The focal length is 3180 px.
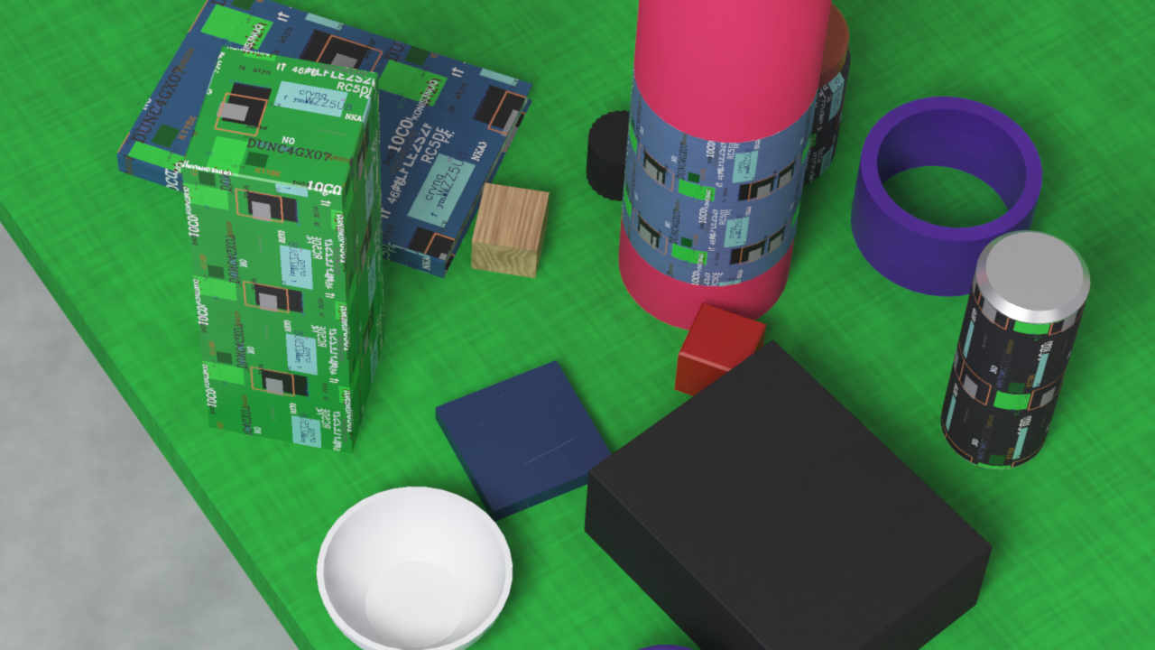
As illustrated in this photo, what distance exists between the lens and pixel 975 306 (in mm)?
1476

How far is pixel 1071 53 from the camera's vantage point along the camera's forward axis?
1.717 metres

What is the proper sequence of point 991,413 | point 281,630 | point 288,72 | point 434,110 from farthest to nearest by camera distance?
point 281,630
point 434,110
point 991,413
point 288,72

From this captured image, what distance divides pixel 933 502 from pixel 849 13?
0.350 meters

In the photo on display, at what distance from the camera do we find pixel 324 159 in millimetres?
1391

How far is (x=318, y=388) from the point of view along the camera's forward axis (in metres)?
1.511

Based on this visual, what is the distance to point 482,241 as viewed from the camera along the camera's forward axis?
63.04 inches

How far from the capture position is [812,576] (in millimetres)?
1460

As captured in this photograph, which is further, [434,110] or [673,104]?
[434,110]

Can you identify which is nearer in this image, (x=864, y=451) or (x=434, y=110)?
(x=864, y=451)

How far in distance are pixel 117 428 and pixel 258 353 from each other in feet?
3.086

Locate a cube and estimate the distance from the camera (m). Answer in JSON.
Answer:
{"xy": [715, 347], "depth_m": 1.557}

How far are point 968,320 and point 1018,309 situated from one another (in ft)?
0.135

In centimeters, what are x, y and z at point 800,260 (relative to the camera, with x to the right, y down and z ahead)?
(11.5, -3.3, 163.1)

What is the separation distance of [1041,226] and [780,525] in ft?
0.887

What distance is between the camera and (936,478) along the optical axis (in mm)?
1559

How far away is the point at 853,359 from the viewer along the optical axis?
5.240 ft

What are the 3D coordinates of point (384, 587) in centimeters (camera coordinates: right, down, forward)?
(-9.1, 12.4, 150.8)
